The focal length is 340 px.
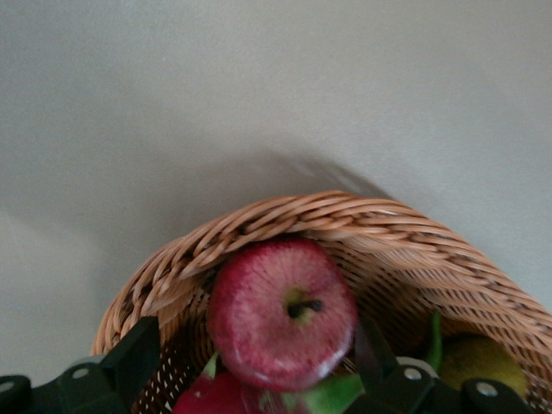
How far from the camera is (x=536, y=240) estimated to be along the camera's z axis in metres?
0.24

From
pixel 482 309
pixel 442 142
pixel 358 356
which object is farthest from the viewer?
pixel 442 142

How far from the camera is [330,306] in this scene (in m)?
0.15

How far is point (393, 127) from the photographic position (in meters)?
0.21

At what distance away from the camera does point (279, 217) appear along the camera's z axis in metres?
0.15

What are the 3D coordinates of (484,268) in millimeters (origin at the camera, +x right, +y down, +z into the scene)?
(104, 29, 168)

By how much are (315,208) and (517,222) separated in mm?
174

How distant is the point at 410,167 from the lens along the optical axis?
0.718 feet

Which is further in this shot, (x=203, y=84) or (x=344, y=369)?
(x=203, y=84)

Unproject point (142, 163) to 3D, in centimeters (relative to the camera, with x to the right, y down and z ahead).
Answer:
(-8.4, -2.9, 20.7)

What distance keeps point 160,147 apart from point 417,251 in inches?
6.26

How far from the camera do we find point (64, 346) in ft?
0.79

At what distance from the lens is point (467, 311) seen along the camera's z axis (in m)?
0.21

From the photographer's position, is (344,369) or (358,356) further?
(344,369)

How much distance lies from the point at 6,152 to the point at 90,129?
0.05 meters

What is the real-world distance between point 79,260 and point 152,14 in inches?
6.33

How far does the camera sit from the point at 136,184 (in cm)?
21.0

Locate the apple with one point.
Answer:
[279,311]
